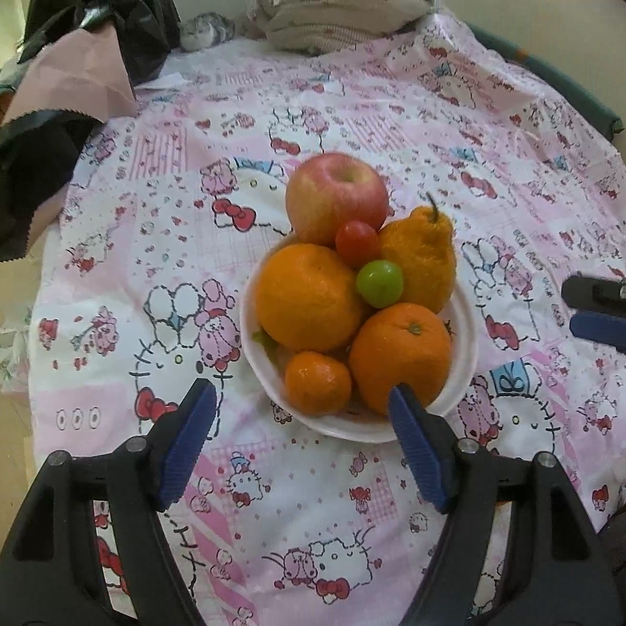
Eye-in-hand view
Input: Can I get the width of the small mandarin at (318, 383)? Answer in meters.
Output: That'd be about 0.043 m.
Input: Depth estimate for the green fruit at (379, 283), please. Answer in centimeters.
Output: 17.8 cm, roughly.
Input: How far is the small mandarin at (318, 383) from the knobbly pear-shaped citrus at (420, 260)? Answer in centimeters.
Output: They're about 10.7 cm apart.
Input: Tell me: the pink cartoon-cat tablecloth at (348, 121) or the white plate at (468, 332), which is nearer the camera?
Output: The white plate is in front.
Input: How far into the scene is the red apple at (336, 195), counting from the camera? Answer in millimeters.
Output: 193 mm or so.
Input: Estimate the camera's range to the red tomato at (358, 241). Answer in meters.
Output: 0.184 m or so.
